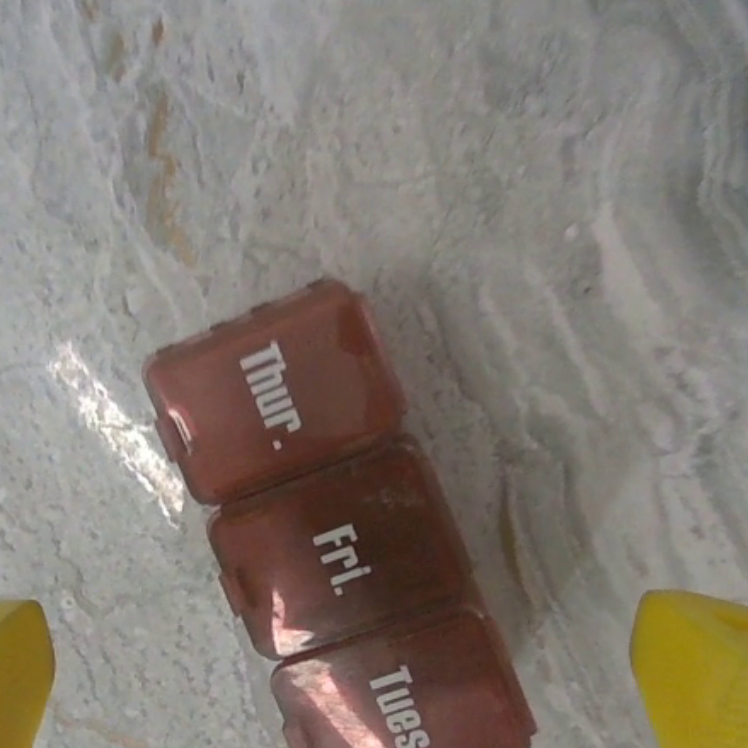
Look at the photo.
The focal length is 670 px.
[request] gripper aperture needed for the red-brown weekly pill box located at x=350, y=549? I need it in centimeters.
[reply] About 2.7 centimeters.
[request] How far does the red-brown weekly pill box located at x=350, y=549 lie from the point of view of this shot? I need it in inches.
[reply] About 4.3 inches.
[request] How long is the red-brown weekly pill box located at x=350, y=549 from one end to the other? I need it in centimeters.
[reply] About 4.0 centimeters.
